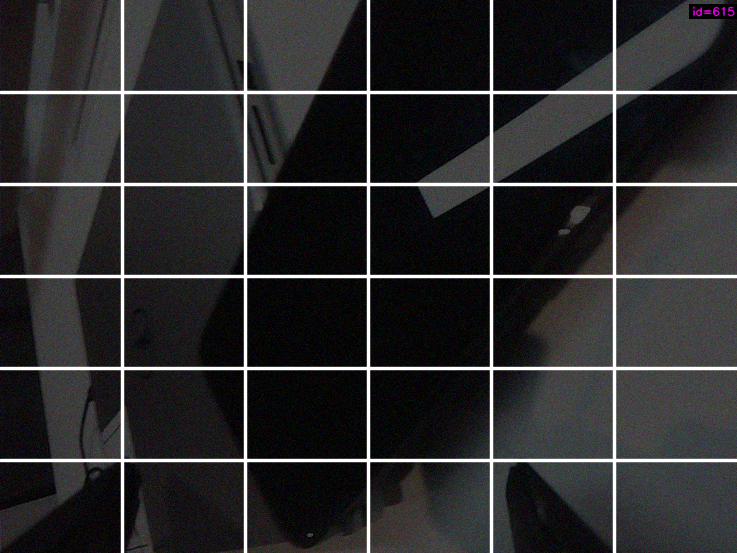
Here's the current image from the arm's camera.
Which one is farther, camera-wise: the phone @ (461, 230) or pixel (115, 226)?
pixel (115, 226)
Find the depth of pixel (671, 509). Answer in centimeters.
9.3
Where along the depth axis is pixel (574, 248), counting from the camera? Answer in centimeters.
8.9
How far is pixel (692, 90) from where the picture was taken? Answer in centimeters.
7.3
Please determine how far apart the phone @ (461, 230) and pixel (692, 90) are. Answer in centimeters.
4.3
